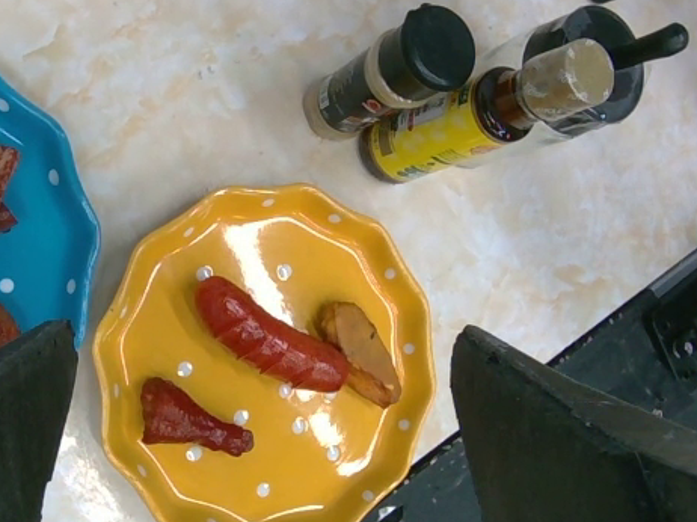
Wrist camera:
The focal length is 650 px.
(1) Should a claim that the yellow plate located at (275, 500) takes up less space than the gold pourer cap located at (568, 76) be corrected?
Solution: yes
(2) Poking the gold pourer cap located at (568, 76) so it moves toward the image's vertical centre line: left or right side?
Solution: right
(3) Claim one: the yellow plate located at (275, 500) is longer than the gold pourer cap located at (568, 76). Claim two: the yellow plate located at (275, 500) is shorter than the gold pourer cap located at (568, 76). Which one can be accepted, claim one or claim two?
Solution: claim one
